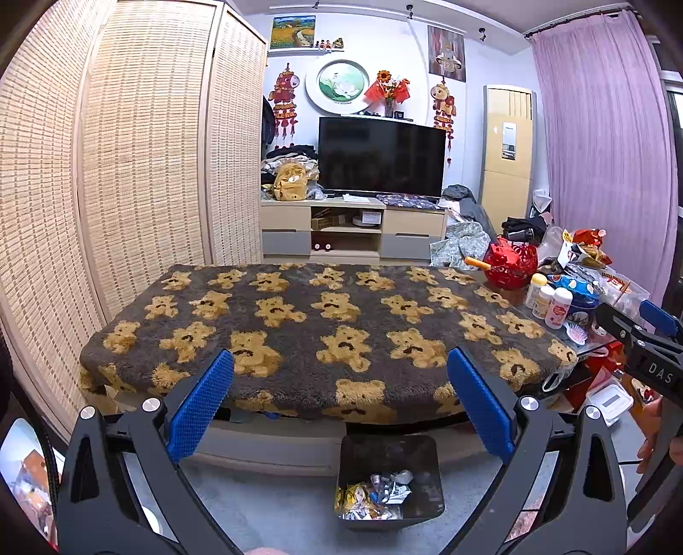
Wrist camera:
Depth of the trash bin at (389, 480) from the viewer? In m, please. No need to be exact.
0.46 m
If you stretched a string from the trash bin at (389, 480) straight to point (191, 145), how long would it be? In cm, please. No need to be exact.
116 cm
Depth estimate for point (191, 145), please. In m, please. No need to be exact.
0.73 m
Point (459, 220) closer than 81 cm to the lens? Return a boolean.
false
